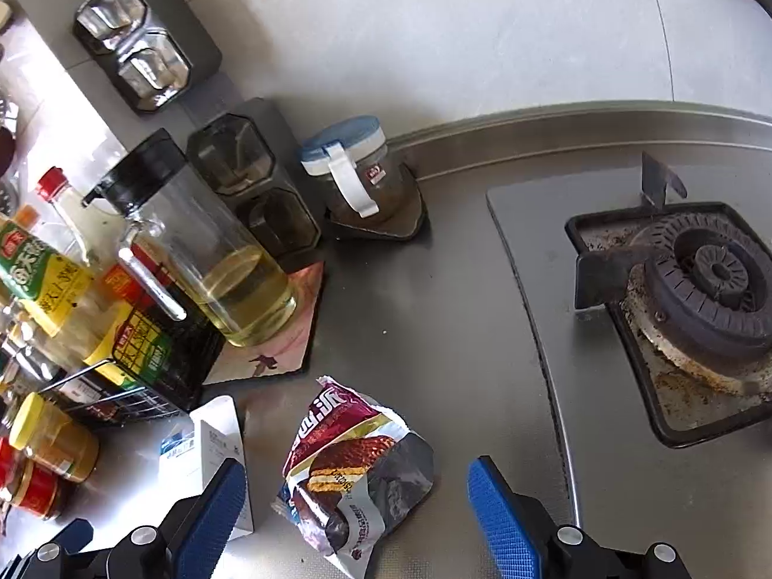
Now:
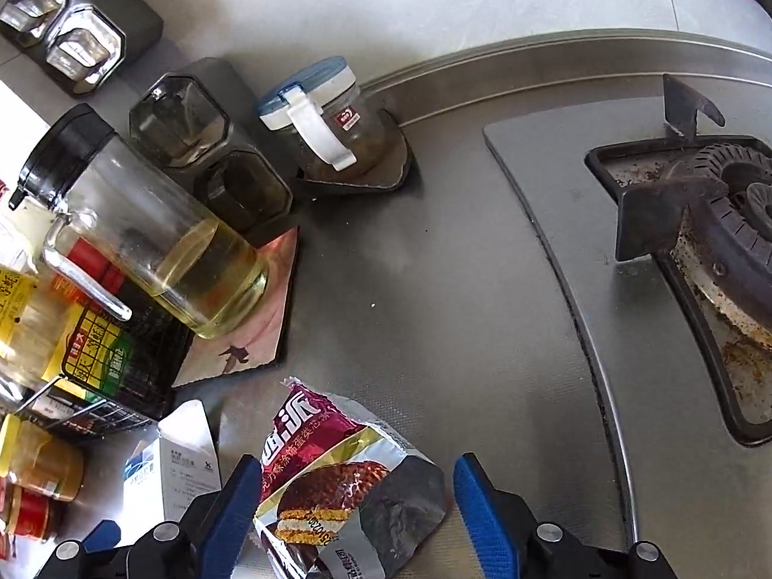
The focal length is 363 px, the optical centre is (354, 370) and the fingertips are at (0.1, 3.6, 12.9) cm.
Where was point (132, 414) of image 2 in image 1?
[162, 404]
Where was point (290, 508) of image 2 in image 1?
[319, 468]
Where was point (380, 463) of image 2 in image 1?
[389, 436]
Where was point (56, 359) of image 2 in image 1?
[105, 345]
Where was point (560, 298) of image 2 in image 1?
[530, 335]
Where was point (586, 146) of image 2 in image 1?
[568, 214]
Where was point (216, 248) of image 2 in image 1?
[258, 270]
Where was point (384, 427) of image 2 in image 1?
[394, 413]
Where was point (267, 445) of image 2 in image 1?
[303, 424]
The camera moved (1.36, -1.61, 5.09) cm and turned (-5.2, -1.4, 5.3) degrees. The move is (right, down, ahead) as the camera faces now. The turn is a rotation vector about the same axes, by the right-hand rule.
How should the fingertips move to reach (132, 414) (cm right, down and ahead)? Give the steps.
Same point in image 1: (162, 404)
Lens distortion: too large to triangulate
Depth by eye: about 25.4 cm
Right of the camera: about -18.1 cm
Down from the camera: about 3.6 cm
Offset = (right, down, depth) - fingertips = (-18.1, 3.6, 25.4) - (0.1, 3.6, 12.9) = (-18.2, 0.0, 12.5) cm
Would the fingertips close on that exact spot? no
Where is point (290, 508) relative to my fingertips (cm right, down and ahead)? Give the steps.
Same point in image 1: (319, 468)
Lens distortion: too large to triangulate
Depth by eye: about 11.9 cm
Right of the camera: about -2.3 cm
Down from the camera: about 4.8 cm
Offset = (right, down, depth) - fingertips = (-2.3, 4.8, 11.9) - (0.1, 3.6, 12.9) = (-2.4, 1.2, -1.0) cm
Would the fingertips close on that exact spot? maybe
